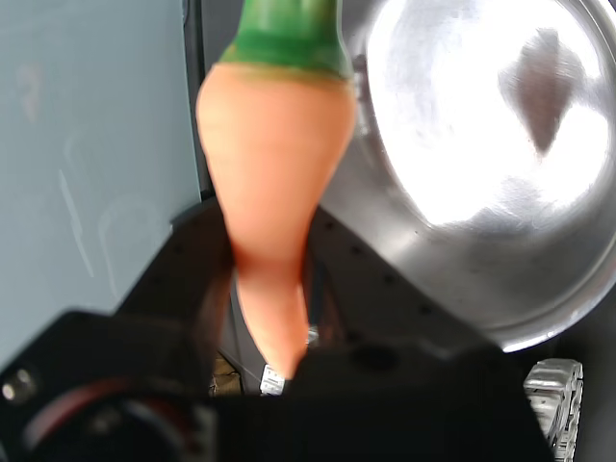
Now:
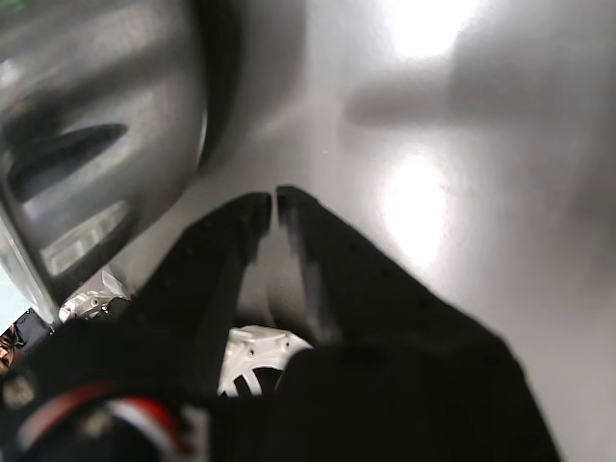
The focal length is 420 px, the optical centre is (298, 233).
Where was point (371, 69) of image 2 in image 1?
out of view
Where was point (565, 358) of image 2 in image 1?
out of view
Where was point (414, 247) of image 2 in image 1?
out of view
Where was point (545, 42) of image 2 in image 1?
out of view
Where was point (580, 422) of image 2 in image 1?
out of view
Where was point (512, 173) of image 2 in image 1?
out of view
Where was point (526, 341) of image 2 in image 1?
out of view
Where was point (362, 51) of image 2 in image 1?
out of view
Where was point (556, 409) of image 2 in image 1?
out of view
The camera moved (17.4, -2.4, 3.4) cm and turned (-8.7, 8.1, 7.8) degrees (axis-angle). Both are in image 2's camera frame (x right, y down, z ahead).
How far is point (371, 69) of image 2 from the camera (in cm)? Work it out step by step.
In image 1: out of view, so can't triangulate
Estimated depth ≈ 11.9 cm
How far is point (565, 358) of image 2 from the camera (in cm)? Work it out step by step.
In image 1: out of view, so can't triangulate
Estimated depth ≈ 13.3 cm
